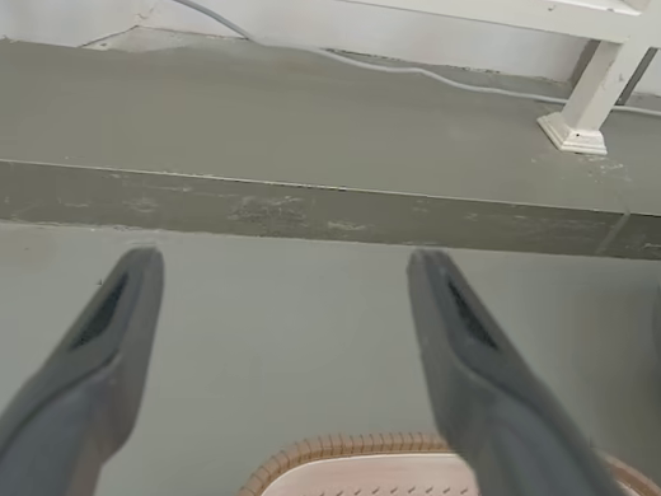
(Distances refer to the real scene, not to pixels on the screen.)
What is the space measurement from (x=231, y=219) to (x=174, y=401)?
214 millimetres

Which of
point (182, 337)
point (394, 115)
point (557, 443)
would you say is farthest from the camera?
point (394, 115)

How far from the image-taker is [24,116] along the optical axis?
62.0 centimetres

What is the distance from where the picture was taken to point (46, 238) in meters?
0.600

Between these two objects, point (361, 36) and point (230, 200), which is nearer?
point (230, 200)

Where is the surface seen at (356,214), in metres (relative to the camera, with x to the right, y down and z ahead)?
(0.027, -0.037, 0.684)

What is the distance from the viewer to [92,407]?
7.3 centimetres

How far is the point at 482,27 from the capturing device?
937 millimetres

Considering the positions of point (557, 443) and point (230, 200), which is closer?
point (557, 443)

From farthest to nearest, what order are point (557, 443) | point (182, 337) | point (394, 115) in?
point (394, 115), point (182, 337), point (557, 443)

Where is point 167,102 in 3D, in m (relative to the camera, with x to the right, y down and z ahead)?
(-0.189, -0.169, 0.705)

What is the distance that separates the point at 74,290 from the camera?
0.565 meters

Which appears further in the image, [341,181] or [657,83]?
[657,83]

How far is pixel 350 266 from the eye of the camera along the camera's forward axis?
0.683 m

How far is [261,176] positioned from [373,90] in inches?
10.63

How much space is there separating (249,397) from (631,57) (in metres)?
0.609

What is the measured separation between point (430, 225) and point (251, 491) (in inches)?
17.56

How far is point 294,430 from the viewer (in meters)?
0.523

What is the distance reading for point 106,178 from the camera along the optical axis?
1.951ft

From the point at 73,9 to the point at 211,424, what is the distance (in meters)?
0.569

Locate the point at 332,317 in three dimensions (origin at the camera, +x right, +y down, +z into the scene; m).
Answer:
(0.001, 0.069, 0.624)

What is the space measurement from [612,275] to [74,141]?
2.082 feet

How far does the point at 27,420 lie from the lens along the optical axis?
0.070 meters
